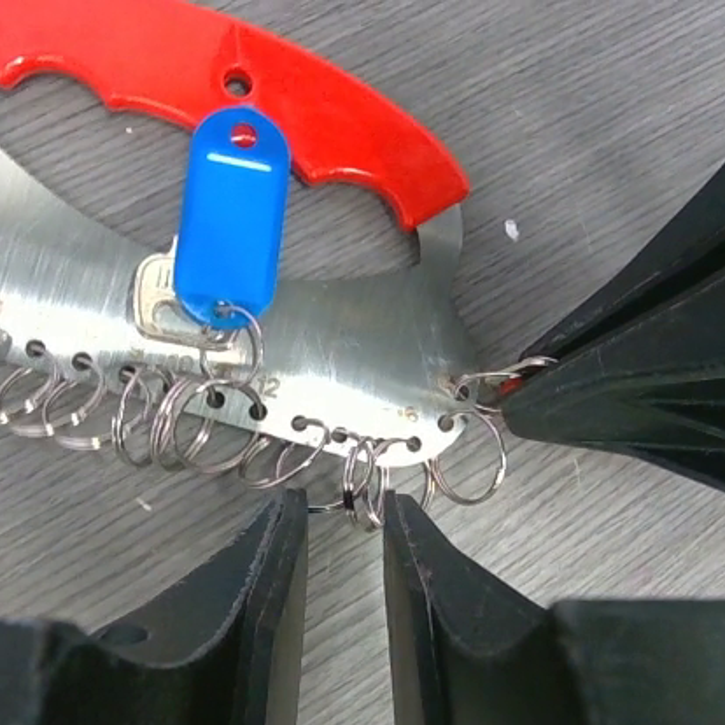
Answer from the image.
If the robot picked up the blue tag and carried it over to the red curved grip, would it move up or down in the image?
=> Up
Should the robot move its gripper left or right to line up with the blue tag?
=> Left
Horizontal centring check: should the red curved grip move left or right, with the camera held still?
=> Right
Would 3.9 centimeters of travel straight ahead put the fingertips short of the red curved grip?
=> Yep
